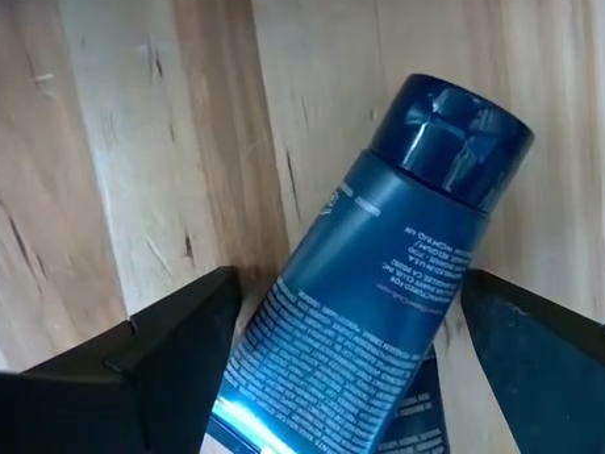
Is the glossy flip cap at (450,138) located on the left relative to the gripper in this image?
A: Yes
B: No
B
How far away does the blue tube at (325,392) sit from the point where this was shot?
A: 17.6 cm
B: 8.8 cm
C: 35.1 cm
B
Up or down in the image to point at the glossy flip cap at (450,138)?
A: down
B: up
B
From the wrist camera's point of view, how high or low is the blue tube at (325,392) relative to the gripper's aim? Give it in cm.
0.8 cm down
